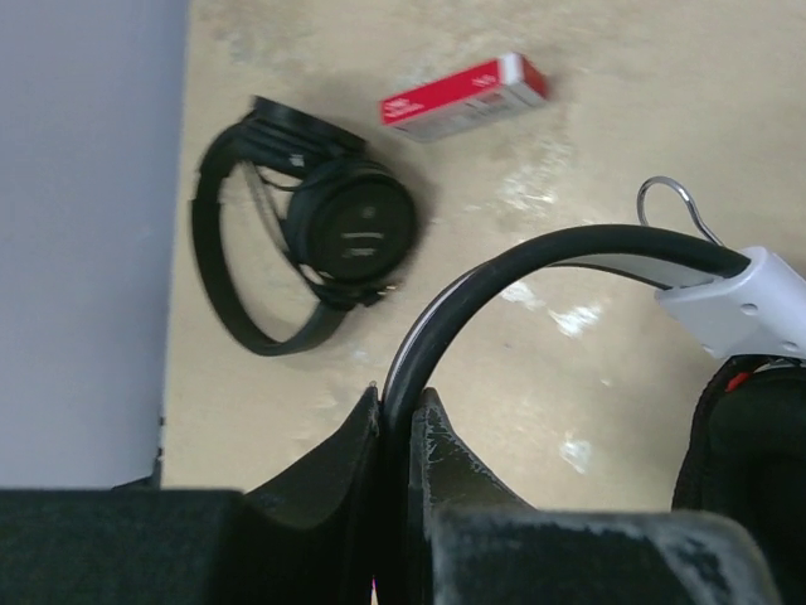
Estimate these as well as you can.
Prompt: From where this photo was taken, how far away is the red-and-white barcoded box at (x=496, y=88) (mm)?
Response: About 245 mm.

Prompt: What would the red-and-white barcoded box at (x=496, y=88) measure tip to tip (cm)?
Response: About 7.7 cm.

